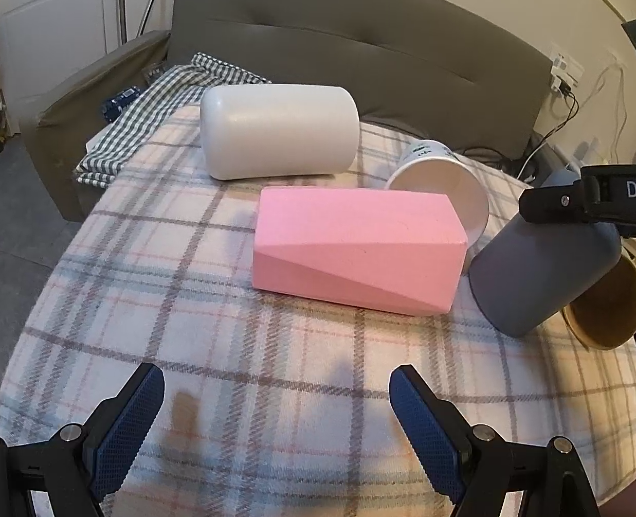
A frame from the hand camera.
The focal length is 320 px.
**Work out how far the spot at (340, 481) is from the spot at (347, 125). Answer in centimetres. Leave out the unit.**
20.4

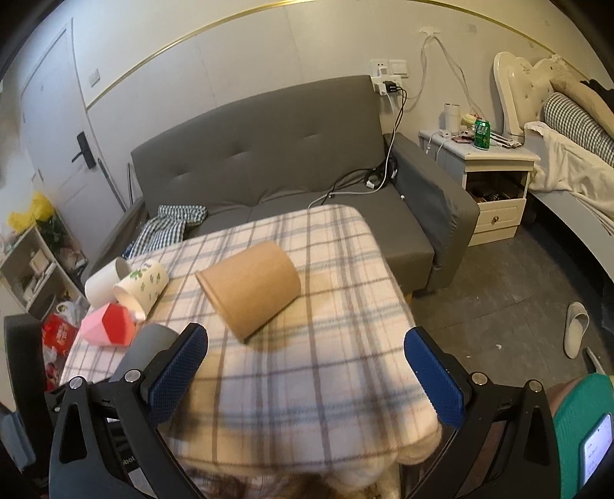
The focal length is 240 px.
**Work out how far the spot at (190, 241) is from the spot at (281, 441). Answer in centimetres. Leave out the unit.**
40.6

